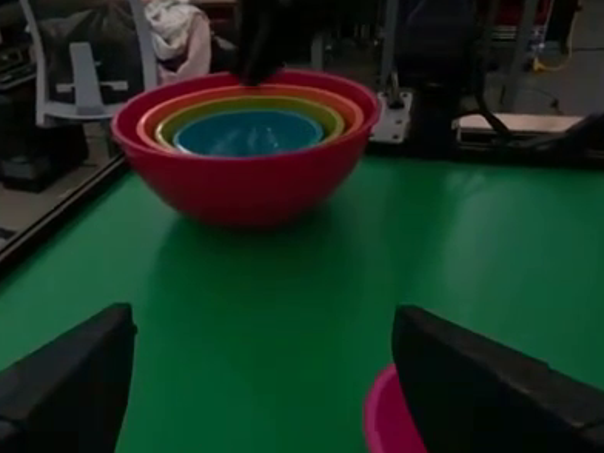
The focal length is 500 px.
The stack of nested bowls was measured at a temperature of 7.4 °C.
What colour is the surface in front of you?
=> Green
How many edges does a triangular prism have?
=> Nine edges
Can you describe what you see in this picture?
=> A stack of colourful nested bowls sits on a flat tabletop, with a bright pink object between dark gripper fingers in the foreground and a cluttered room behind.
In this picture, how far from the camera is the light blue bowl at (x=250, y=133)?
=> About 23 in.
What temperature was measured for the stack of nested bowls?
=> The stack of nested bowls was measured at 7.4 °C.
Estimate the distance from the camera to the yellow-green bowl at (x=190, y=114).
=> About 22 in.
